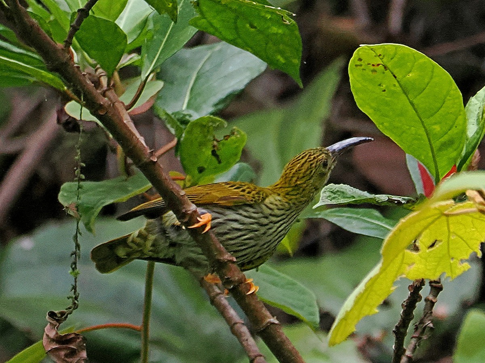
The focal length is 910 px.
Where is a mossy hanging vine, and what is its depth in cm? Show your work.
Position in the image: (77, 217)
Edge pixels: (66, 318), (81, 97)
Size in pixels = √((81 − 66)² + (318 − 97)²) = 222 px
True size ≈ 13.7 cm
Depth = focal length × true size ÷ size in pixels = 910 × 13.7 ÷ 222 = 56.2 cm
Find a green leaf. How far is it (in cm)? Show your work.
Position in the image: (410, 103)
Edge pixels: (362, 46), (458, 159)
Size in pixels = √((458 − 362)² + (159 − 46)²) = 148 px
True size ≈ 8.0 cm
Depth = focal length × true size ÷ size in pixels = 910 × 8.0 ÷ 148 = 49.2 cm
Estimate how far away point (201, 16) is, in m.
0.530
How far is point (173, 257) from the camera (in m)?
0.671
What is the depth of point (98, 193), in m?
0.595
